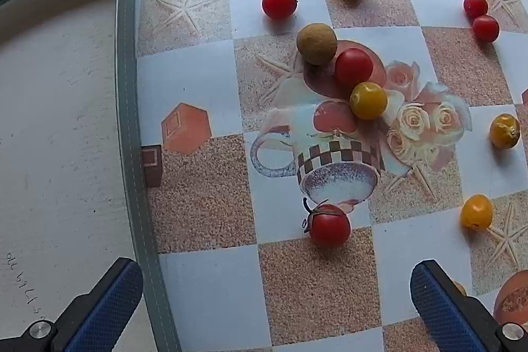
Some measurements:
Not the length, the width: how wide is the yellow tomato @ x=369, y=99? about 0.021 m
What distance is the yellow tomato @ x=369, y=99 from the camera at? about 0.172 m
